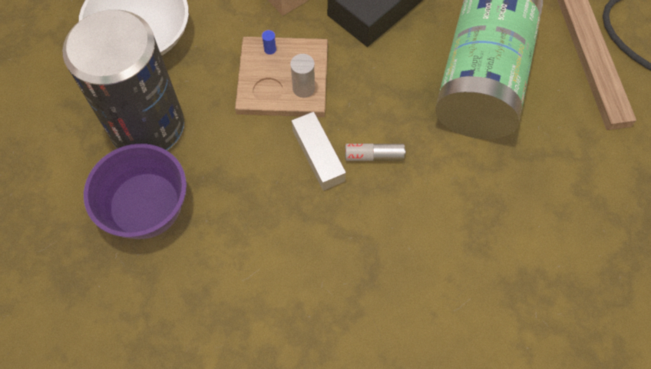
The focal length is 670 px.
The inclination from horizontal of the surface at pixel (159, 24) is 0 degrees.
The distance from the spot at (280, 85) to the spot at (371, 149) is 10.6 cm.
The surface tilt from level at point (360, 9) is 0 degrees.
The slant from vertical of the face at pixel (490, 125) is 0 degrees.
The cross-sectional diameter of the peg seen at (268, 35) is 1.1 cm.
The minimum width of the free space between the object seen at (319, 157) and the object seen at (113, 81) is 9.5 cm.
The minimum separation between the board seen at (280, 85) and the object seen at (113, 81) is 4.6 cm.
